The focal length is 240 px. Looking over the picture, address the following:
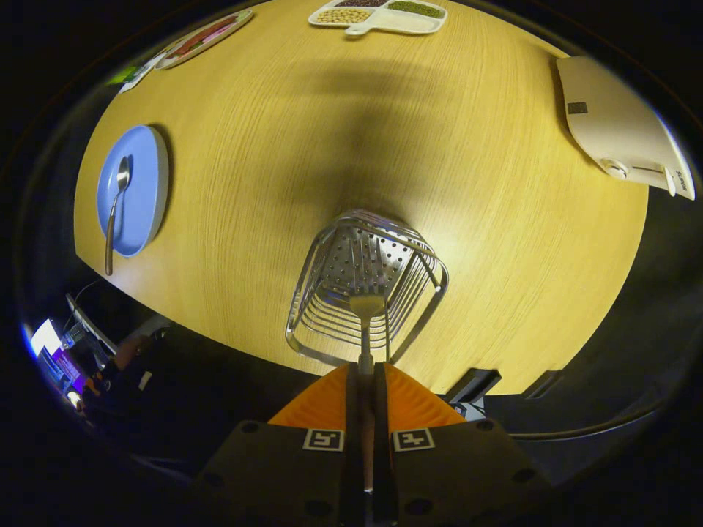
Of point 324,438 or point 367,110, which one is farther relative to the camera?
point 367,110

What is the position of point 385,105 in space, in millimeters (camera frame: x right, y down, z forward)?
(26, -162, 167)

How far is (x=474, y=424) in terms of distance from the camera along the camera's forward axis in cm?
5.7

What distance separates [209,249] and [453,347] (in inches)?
12.21

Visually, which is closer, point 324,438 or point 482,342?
point 324,438

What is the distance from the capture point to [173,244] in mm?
241

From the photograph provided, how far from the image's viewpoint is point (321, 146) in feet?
0.62

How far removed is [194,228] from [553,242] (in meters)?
0.40

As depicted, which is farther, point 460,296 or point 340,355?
point 340,355

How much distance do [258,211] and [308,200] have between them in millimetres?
53

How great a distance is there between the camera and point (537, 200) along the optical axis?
17.8 centimetres

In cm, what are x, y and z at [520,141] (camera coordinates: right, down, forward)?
(15.8, -13.9, 15.9)

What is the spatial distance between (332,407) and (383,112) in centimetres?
24.1

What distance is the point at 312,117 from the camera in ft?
0.58

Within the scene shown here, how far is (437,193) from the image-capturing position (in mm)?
192

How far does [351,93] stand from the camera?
16.4cm

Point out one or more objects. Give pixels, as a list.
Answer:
- white divided tray (379, 16)
- flat board (204, 36)
- wire cutlery holder (367, 289)
- plate (147, 183)

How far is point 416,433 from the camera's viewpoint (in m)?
0.06
